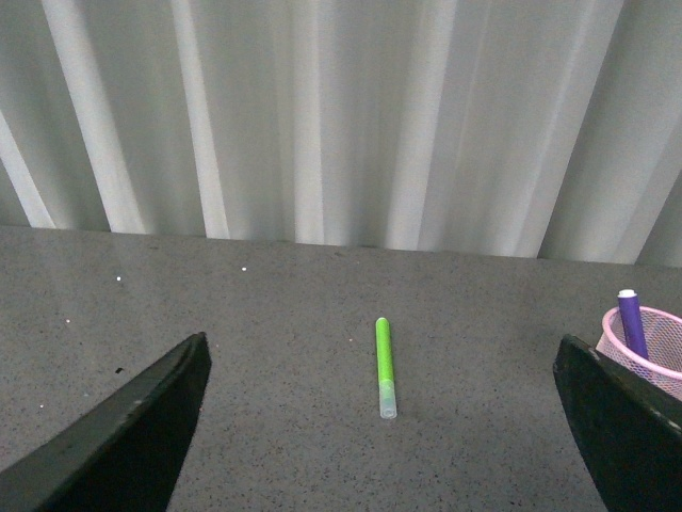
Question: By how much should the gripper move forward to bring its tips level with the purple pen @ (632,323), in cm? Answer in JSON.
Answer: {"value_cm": 23.1}

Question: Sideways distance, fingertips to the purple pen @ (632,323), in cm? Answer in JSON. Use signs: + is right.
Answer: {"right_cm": 26.1}

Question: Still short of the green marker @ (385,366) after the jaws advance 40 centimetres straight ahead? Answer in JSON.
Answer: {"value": false}

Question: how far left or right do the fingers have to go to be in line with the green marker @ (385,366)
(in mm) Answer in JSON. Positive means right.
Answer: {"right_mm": 38}

